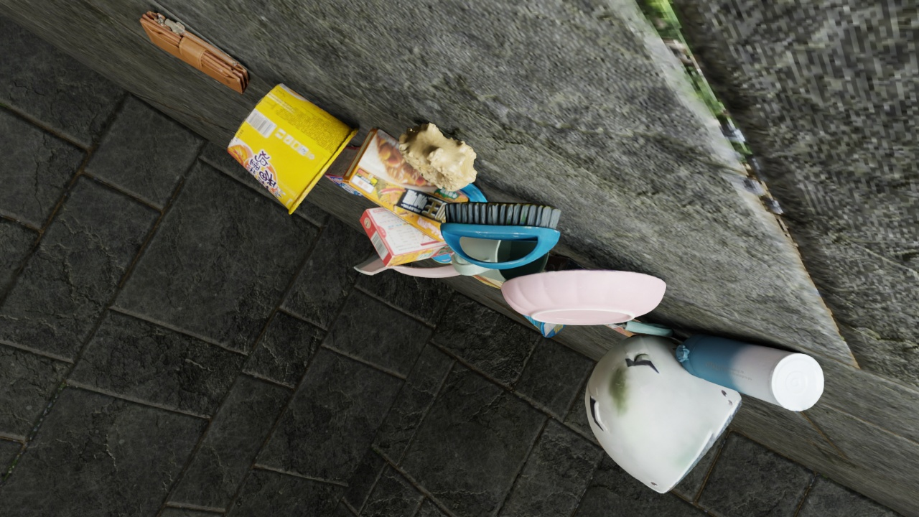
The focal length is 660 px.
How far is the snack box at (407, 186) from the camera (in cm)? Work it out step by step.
Edges: (367, 134), (468, 201)
True size across the view ≈ 14.9 cm
Size in pixels = √((468 − 367)² + (201 − 134)²) = 121 px
Distance from the camera = focal length × true size ÷ size in pixels = 660 × 14.9 ÷ 121 = 81.3 cm
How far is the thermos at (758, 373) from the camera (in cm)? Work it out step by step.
Edges: (675, 351), (824, 389)
True size across the view ≈ 19.2 cm
Size in pixels = √((824 − 675)² + (389 − 351)²) = 154 px
Distance from the camera = focal length × true size ÷ size in pixels = 660 × 19.2 ÷ 154 = 82.3 cm
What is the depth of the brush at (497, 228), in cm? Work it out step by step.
Edges: (441, 231), (559, 236)
True size across the view ≈ 12.8 cm
Size in pixels = √((559 − 441)² + (236 − 231)²) = 118 px
Distance from the camera = focal length × true size ÷ size in pixels = 660 × 12.8 ÷ 118 = 71.6 cm
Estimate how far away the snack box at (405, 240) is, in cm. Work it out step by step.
Edges: (364, 210), (450, 259)
True size across the view ≈ 13.2 cm
Size in pixels = √((450 − 364)² + (259 − 210)²) = 99 px
Distance from the camera = focal length × true size ÷ size in pixels = 660 × 13.2 ÷ 99 = 88.0 cm
